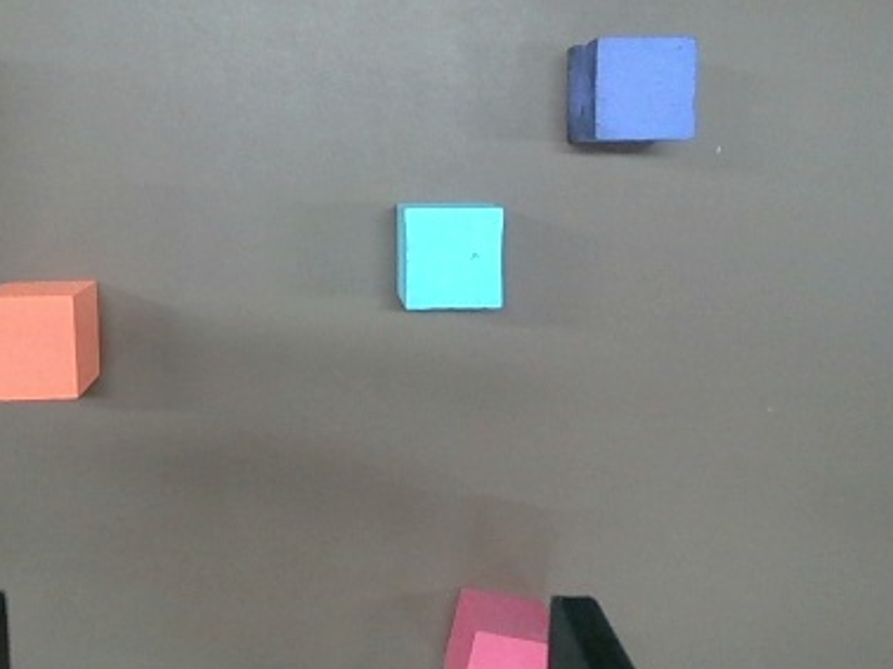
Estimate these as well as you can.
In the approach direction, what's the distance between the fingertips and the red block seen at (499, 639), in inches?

15.2 in

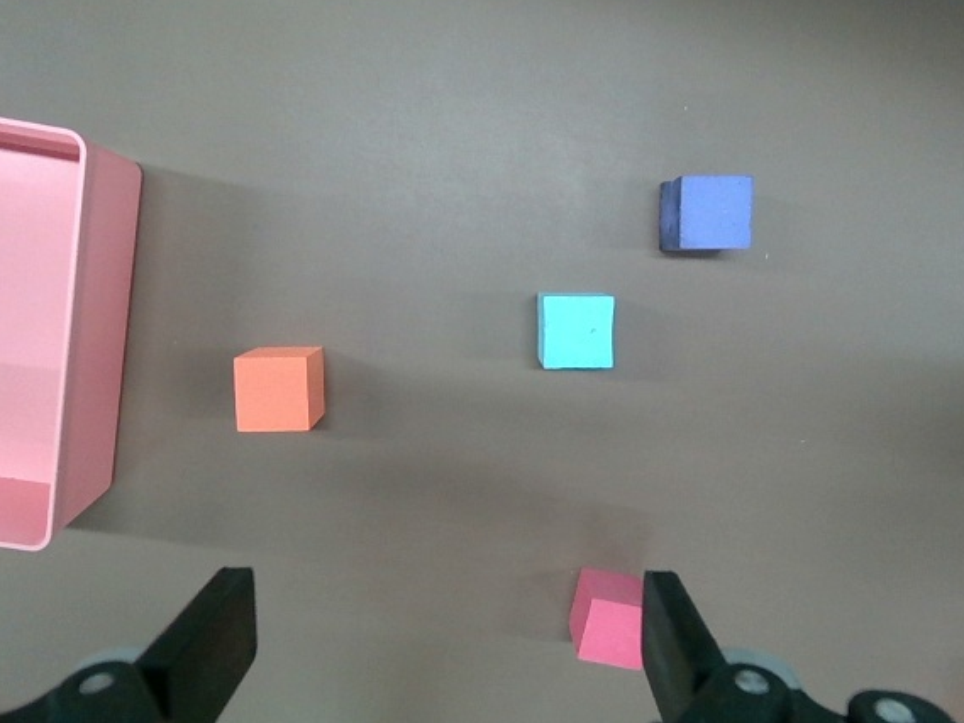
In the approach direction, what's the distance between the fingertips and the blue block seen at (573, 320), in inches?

14.9 in

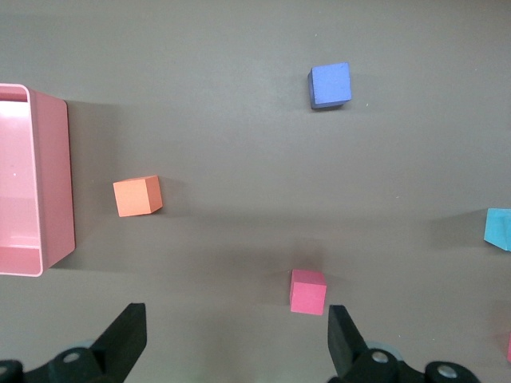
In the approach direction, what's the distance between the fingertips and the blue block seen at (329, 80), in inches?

13.8 in

